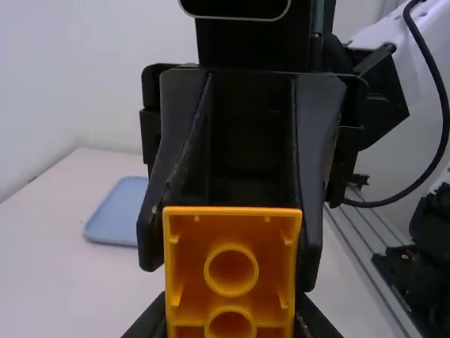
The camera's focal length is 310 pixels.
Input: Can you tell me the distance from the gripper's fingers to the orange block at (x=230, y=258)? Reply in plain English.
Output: The orange block is 0.9 in away.
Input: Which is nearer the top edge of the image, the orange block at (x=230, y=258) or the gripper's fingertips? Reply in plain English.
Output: The orange block at (x=230, y=258) is nearer the top of the image than the gripper's fingertips.
